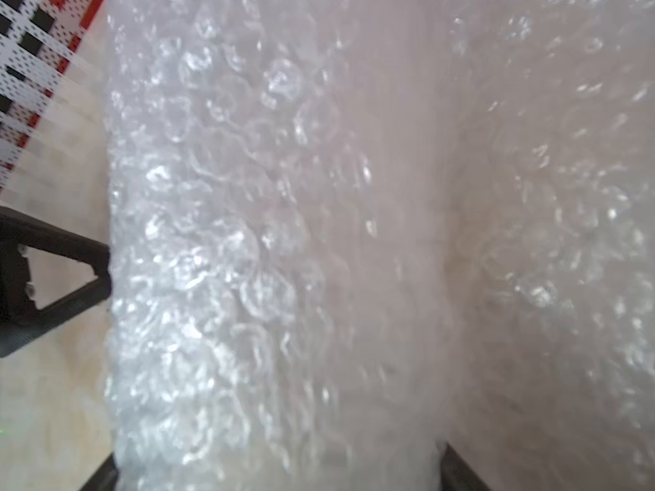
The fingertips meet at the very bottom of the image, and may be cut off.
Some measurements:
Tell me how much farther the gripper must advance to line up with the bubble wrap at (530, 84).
0.062 m
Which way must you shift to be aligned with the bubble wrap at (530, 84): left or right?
right
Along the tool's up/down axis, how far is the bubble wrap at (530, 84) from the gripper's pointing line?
up by 0.082 m
